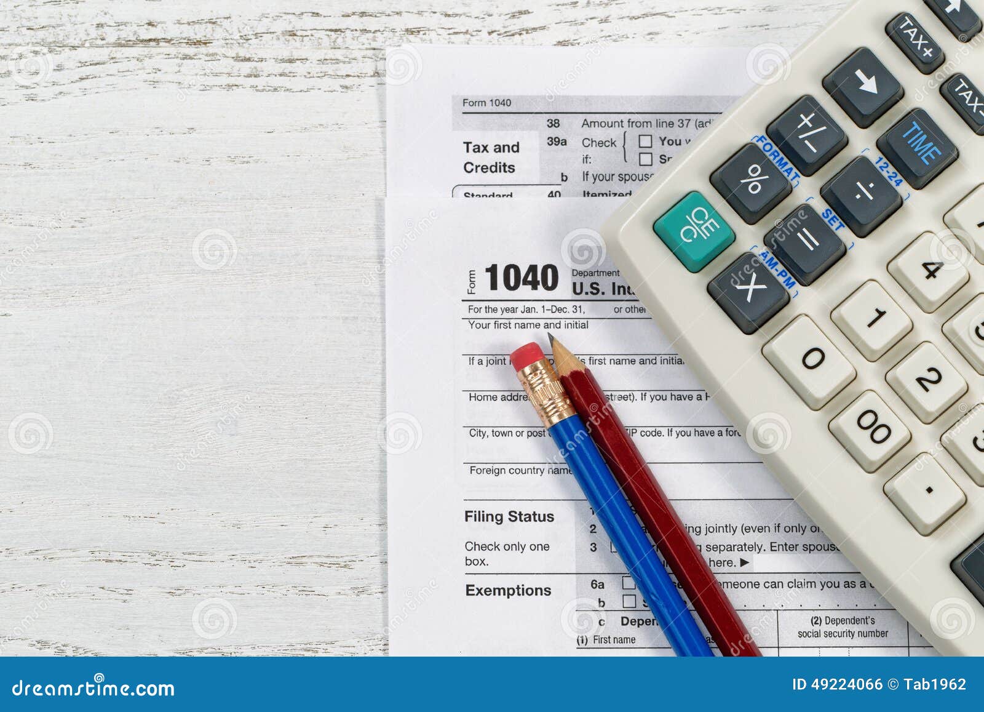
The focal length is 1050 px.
Q: Distance, the red pencil at 654,507 to the form 1040 tax form at 563,279?
[A] 3 cm
[B] 6 cm
A: B
Q: Report the depth value at the form 1040 tax form at 563,279.
[A] 16 cm
[B] 25 cm
A: B
Q: In this image, is the white calculator key at 809,362 narrower than 3 cm?
[A] Yes
[B] No
A: A
